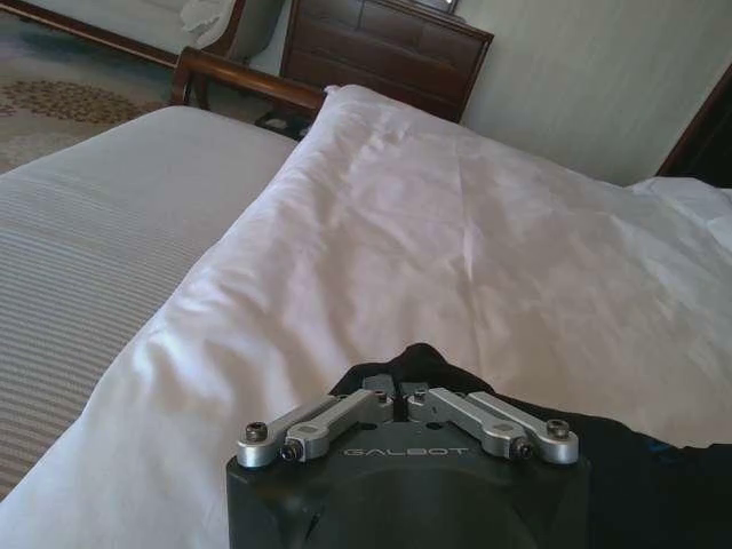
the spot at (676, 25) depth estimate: 2.79 m
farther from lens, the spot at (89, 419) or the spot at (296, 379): the spot at (296, 379)
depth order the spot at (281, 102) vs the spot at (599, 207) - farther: the spot at (281, 102)
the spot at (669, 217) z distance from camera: 1.26 m
